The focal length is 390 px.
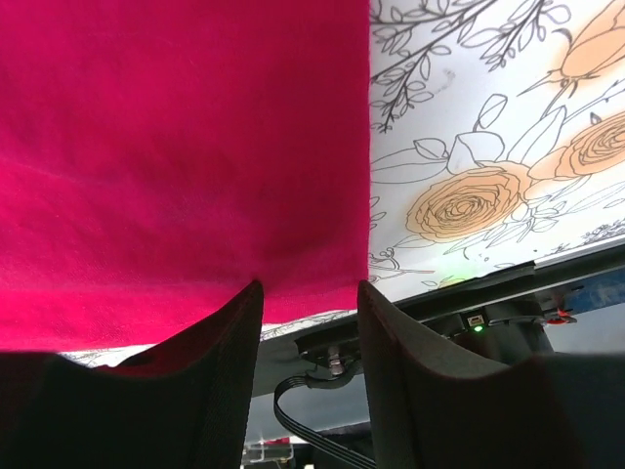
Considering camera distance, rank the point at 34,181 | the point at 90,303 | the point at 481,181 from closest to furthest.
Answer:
1. the point at 34,181
2. the point at 481,181
3. the point at 90,303

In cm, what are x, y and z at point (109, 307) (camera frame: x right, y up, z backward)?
(-7.5, -2.5, -14.0)

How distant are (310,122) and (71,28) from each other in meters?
0.045

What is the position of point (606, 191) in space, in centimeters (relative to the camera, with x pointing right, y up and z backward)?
(10.0, 1.6, -12.9)

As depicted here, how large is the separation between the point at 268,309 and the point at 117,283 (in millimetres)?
60

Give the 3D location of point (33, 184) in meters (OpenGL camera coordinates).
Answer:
(-0.064, 0.013, -0.087)

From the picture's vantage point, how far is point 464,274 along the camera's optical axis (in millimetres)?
171

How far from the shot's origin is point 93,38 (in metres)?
0.063

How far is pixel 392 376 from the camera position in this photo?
0.083 metres

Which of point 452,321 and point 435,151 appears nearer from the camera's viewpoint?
point 435,151

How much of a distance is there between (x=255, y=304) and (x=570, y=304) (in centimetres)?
19.0

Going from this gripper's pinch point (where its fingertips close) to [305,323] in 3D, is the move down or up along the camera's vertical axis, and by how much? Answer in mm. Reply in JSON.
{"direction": "down", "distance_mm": 25}

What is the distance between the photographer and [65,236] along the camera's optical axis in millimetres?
102

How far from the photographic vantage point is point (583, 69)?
83 mm

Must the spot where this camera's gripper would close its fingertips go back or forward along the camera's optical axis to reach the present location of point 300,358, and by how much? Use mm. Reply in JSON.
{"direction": "forward", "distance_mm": 90}

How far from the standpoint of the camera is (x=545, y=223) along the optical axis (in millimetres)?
141

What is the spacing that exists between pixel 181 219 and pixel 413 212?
0.231ft

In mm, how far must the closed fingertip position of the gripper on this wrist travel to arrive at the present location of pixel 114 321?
77

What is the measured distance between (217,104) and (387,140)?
4.1 centimetres

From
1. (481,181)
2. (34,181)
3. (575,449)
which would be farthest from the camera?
(481,181)

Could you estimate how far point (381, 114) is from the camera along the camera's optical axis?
86mm

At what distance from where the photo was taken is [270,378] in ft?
0.921

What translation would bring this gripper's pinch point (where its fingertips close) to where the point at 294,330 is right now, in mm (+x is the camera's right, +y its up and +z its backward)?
(-8, -30, -54)

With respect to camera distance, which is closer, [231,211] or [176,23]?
[176,23]

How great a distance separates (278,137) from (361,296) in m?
0.069

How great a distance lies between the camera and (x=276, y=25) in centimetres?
6.6

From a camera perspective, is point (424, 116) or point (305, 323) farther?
point (305, 323)
